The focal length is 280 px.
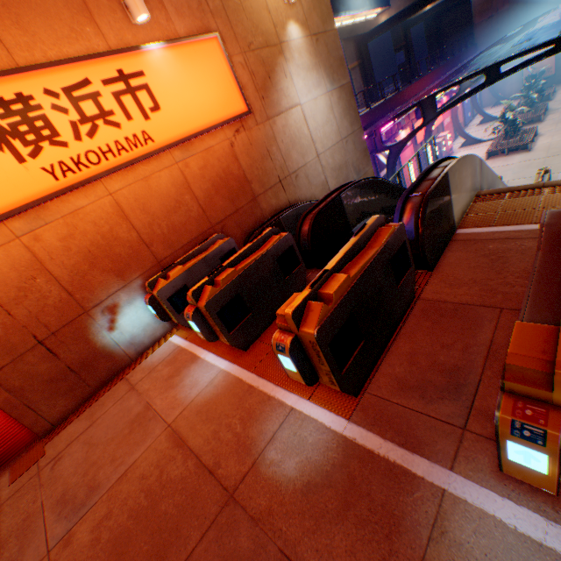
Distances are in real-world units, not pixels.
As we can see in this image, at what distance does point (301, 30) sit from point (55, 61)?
6.72 m

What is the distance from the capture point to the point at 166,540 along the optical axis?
2521 mm

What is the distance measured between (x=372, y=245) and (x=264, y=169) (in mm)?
5172

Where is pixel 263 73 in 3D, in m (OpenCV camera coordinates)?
(-0.44, -5.33, 7.21)

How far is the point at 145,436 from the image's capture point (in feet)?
12.1

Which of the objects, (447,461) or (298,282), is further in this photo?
(298,282)

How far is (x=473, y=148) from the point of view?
25531 millimetres

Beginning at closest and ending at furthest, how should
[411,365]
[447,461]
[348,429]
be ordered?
[447,461] < [348,429] < [411,365]

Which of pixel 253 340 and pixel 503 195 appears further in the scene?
pixel 503 195

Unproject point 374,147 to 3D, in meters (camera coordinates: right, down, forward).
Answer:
(6.01, -8.47, 17.89)

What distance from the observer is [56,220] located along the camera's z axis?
15.0 ft

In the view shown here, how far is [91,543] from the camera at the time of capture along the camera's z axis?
2.79m

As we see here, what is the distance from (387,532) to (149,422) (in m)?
3.23

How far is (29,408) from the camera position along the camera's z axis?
448 centimetres

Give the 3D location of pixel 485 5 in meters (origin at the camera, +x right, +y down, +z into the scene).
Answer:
(22.69, -30.46, 31.09)

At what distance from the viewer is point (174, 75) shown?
552 cm

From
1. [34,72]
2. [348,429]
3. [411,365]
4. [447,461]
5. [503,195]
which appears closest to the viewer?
[447,461]

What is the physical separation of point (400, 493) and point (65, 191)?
228 inches

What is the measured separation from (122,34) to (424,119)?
15564mm

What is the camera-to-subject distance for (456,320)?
3189 millimetres

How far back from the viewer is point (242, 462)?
2840 mm

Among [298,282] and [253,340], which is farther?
[298,282]

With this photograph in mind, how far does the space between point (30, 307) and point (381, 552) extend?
17.9 ft
